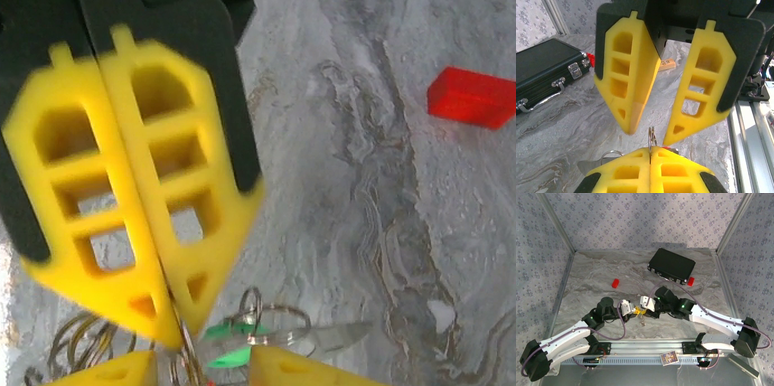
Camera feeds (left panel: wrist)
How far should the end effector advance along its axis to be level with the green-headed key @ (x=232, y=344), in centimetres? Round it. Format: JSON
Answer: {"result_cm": 13}
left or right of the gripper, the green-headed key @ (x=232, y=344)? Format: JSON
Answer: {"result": "right"}
